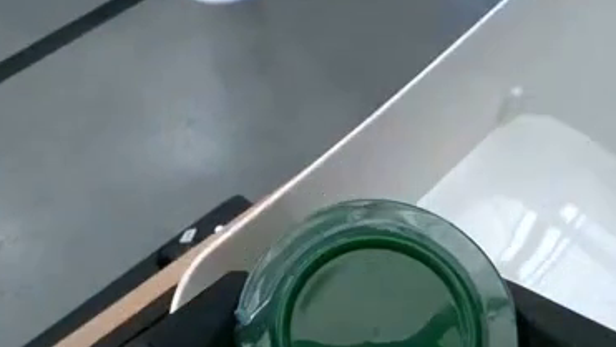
need distance the smooth white plastic rectangular tray @ 596,218 to the spot at pixel 500,53

3.2 inches

Estimate how far the spot at pixel 251,55 lies from the spot at pixel 542,120 in the physical scene.

48.0 inches

Is the smooth white plastic rectangular tray @ 596,218 less than 16 inches from the camera? (yes/no)

Yes

please estimate depth for the spot at pixel 386,60

53.4 inches

